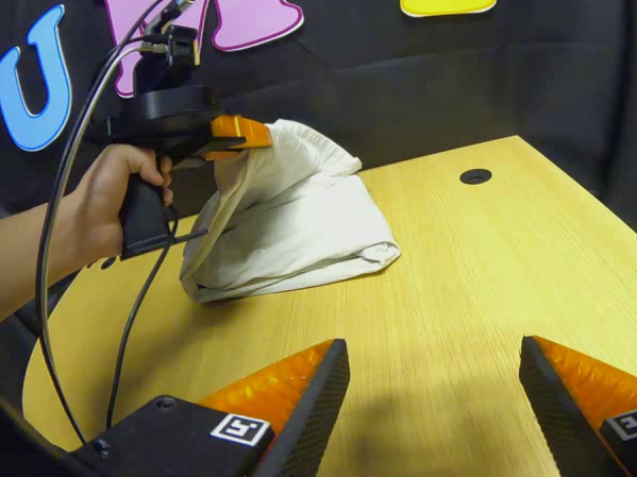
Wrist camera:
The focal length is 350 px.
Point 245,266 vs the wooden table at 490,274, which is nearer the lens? wooden table at 490,274
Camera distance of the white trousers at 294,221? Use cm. 45.3
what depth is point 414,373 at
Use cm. 26.8
